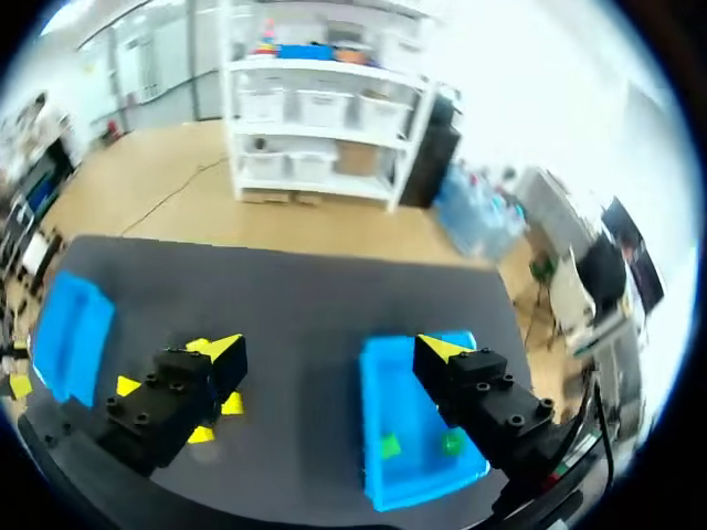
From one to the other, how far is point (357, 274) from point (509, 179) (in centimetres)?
208.5

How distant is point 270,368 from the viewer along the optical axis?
0.292m

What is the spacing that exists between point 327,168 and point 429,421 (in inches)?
54.17

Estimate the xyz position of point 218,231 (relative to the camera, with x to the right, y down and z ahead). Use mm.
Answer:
(-776, -173, 1342)

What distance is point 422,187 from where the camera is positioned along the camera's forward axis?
154.2 centimetres

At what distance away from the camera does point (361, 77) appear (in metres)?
1.242

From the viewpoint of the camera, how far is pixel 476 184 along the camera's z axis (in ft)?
4.447

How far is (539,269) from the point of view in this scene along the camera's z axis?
1416 millimetres

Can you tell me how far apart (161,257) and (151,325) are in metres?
0.142

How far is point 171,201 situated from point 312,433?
1865 millimetres

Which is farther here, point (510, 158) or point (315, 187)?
point (510, 158)

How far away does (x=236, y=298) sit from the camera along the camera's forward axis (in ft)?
1.140

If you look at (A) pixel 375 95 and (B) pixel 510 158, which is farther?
(B) pixel 510 158

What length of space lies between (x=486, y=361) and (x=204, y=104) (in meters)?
3.320

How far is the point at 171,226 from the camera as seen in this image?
1.300m

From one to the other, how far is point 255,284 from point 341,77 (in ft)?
5.098

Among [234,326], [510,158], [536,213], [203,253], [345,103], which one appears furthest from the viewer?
[536,213]

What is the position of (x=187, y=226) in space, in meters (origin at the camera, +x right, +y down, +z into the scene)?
(-1.027, -0.212, 1.321)

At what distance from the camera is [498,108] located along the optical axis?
1.387 meters

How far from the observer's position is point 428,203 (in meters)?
1.668

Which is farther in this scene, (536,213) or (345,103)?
(536,213)

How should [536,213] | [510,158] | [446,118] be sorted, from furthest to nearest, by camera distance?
[536,213] > [510,158] > [446,118]

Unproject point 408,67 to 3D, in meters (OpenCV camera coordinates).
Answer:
(0.348, -0.978, 0.862)
